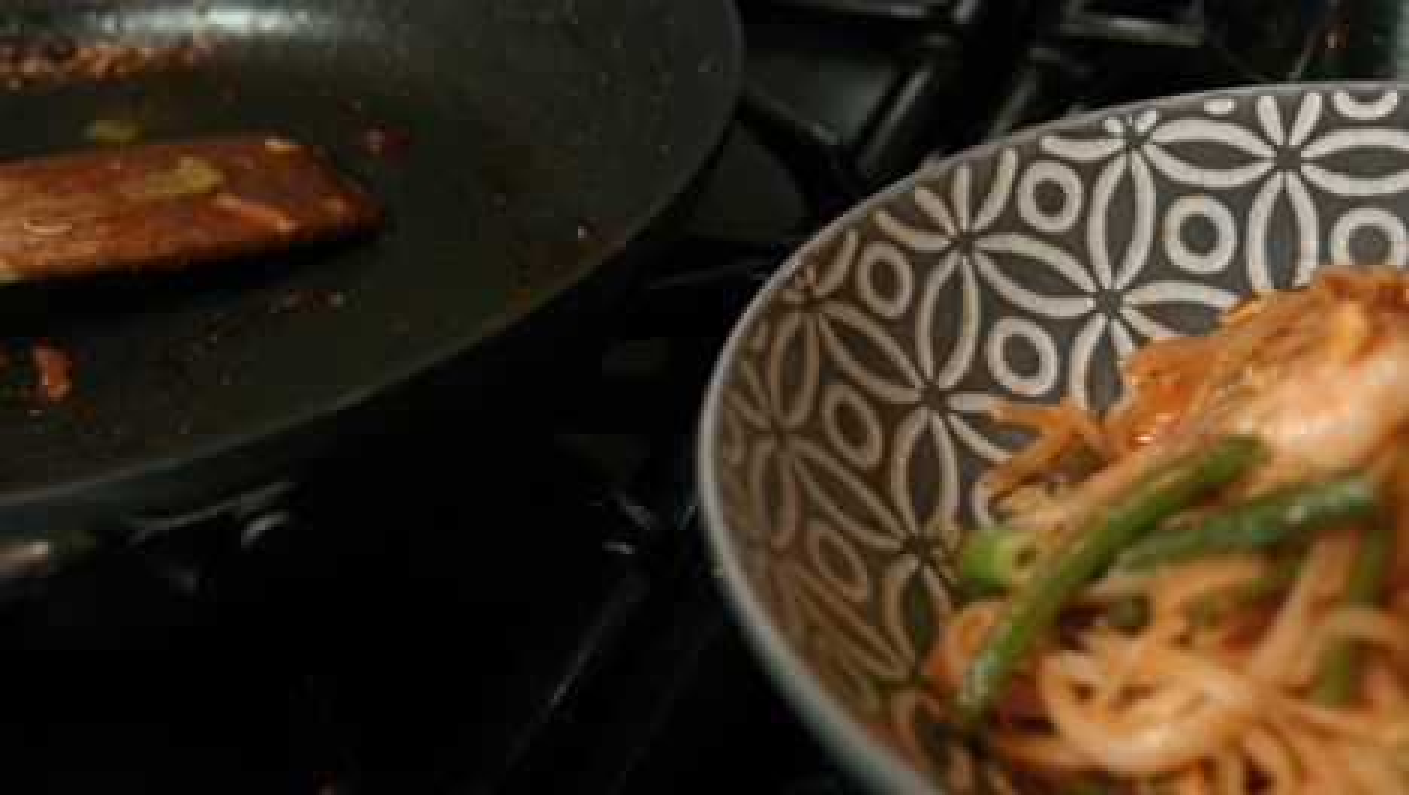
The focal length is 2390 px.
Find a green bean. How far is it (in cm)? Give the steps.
Location: (1088, 564)
Edges: (949, 697), (1253, 438)
Size in the image = √((1253 - 949)² + (697 - 438)²) = 399 px
Actual size ≈ 6.5 cm
Depth = focal length × actual size / size in the image = 2390 × 6.5 / 399 = 38.9 cm
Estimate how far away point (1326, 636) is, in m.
0.376
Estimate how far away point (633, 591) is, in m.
0.470
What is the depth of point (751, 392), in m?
0.411
